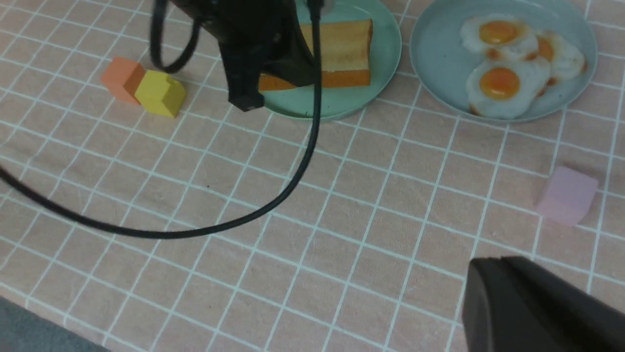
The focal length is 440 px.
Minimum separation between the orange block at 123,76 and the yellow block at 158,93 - 1.5 centimeters
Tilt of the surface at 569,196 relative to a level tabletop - 2 deg
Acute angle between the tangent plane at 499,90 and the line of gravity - 75 deg
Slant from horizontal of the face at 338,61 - 19 deg
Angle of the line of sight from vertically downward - 27 deg
